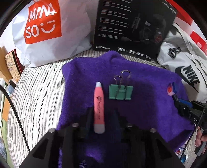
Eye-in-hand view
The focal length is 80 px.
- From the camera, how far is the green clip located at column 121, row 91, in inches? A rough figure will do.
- The green clip located at column 121, row 91 sits about 5 in away.
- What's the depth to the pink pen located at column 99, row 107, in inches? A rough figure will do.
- The pink pen located at column 99, row 107 sits about 5 in away.
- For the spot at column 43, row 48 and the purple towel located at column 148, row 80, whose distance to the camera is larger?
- The purple towel located at column 148, row 80, by depth.
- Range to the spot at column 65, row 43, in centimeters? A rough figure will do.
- 13 cm or so.
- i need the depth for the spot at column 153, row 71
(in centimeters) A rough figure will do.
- Its depth is about 17 cm.
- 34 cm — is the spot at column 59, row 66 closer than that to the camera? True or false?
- True
